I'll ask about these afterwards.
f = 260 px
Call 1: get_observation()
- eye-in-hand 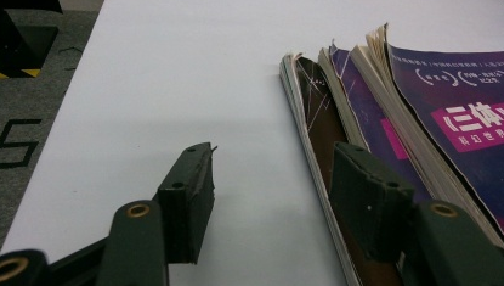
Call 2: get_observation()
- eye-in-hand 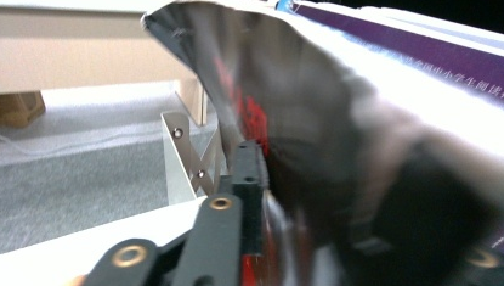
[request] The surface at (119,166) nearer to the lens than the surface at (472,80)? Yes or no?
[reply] No
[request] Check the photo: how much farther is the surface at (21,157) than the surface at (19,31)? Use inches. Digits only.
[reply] 10.6
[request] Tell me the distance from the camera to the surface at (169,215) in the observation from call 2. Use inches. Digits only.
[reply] 13.4
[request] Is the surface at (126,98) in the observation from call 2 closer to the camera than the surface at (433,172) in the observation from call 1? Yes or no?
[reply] No
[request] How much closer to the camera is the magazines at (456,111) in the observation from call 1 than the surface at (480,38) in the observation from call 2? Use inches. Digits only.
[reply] 1.2
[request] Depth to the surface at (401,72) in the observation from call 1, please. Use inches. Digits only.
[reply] 5.9
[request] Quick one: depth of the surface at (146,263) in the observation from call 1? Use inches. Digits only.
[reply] 1.9
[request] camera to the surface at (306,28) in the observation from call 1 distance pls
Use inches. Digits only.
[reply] 8.7
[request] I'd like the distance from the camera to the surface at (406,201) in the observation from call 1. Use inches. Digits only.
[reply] 2.6
